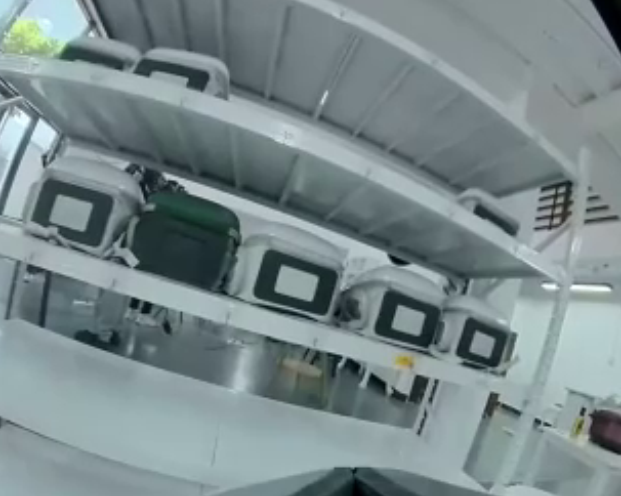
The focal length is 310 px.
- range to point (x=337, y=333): 69.8 centimetres.
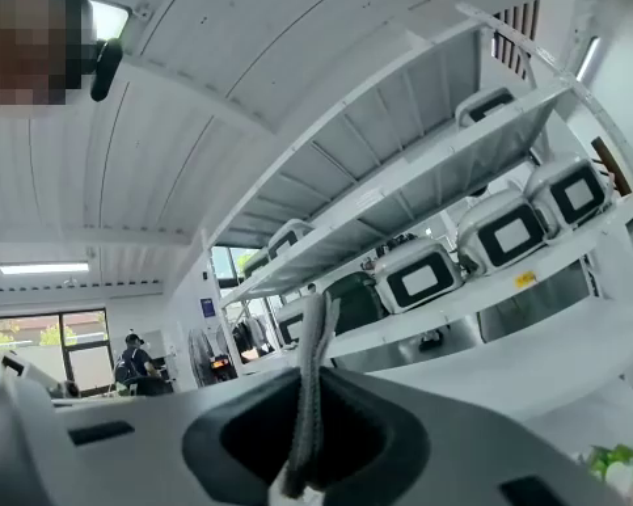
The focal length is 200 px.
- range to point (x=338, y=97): 141.8 centimetres.
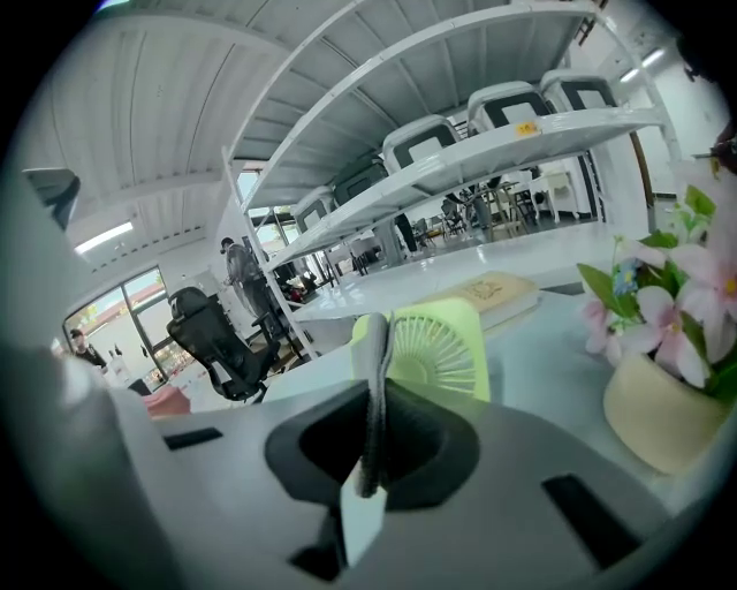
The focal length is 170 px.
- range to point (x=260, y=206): 100.0 centimetres.
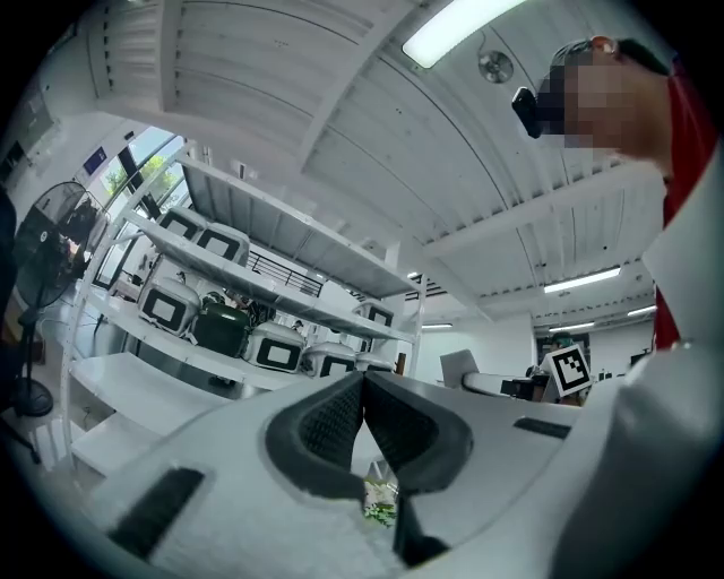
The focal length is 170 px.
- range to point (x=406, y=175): 152.7 centimetres.
